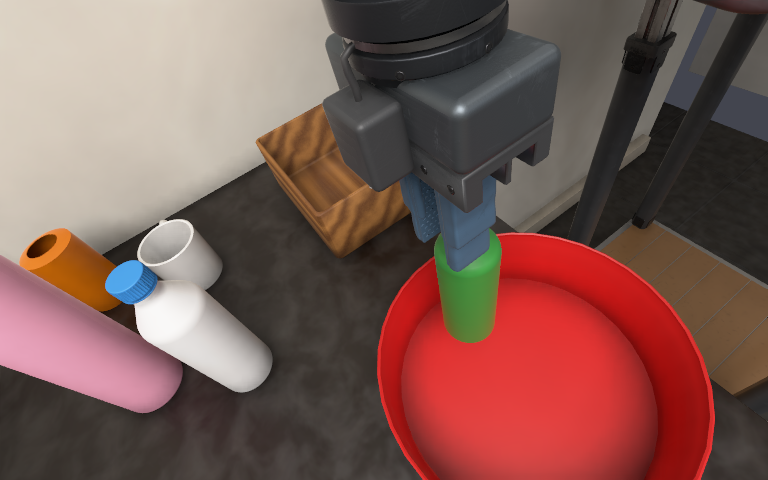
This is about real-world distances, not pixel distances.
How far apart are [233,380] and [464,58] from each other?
1.363 feet

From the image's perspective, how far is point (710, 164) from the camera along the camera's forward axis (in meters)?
1.66

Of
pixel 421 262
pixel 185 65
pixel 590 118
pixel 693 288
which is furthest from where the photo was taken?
pixel 590 118

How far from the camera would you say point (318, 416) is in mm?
427

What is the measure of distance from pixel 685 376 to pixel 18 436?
2.458 feet

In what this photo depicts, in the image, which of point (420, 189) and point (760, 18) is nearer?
point (420, 189)

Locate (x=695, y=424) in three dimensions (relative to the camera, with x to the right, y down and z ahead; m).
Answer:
(0.246, 0.146, 0.301)

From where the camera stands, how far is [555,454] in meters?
0.36

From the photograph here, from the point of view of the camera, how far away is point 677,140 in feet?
3.58

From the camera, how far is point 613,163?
32.40 inches

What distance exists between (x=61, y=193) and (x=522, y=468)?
70.5 centimetres

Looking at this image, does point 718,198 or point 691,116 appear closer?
point 691,116

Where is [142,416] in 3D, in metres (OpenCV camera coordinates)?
(-0.296, 0.216, 0.466)

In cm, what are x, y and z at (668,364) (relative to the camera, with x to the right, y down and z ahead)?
(26.3, 11.5, 35.3)

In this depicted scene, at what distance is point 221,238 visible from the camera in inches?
24.63

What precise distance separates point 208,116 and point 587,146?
139.6 cm

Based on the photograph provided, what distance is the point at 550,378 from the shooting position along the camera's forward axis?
1.320 feet

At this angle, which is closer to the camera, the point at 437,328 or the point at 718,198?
the point at 437,328

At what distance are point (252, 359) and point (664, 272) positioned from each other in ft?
4.48

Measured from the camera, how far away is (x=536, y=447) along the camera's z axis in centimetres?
36.8

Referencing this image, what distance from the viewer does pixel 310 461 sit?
15.81 inches

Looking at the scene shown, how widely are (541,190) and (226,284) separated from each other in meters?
1.28

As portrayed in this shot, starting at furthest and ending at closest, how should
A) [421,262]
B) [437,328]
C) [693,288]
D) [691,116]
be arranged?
[693,288] > [691,116] > [421,262] > [437,328]
